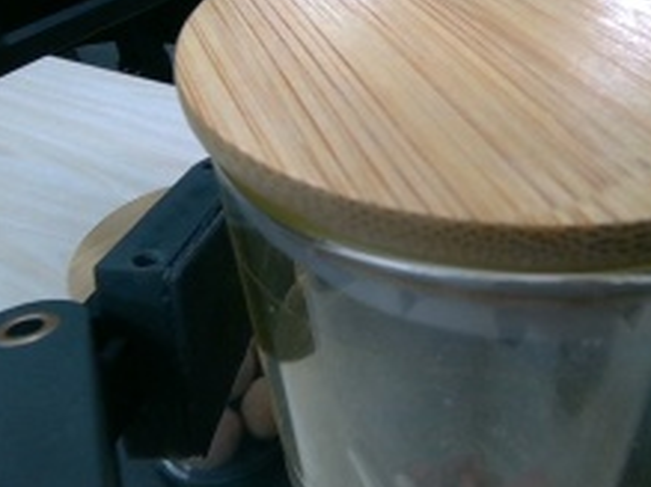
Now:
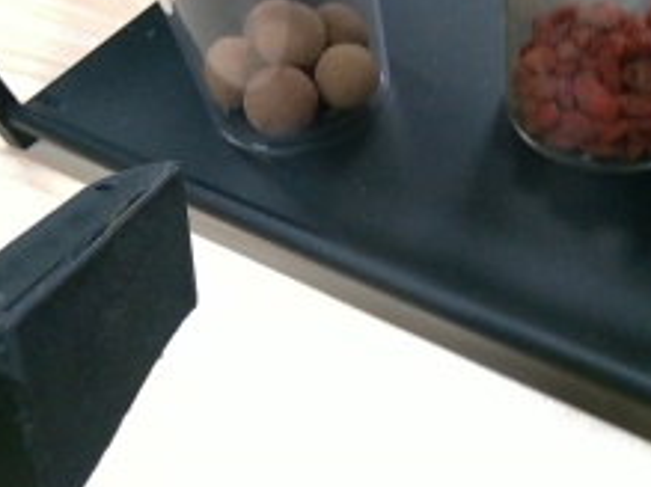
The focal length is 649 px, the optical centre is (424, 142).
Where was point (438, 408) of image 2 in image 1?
out of view
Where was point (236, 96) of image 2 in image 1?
hidden
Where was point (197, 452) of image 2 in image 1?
out of view
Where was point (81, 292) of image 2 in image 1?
on the gripper
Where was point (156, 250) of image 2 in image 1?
on the gripper
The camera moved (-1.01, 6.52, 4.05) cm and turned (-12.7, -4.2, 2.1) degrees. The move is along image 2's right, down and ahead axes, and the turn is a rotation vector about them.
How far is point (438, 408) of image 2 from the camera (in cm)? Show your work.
Match in image 1: out of view, so can't triangulate
Depth by eye ≈ 16.0 cm
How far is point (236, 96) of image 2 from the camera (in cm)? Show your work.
Match in image 1: hidden, so can't triangulate
Depth by eye ≈ 19.8 cm
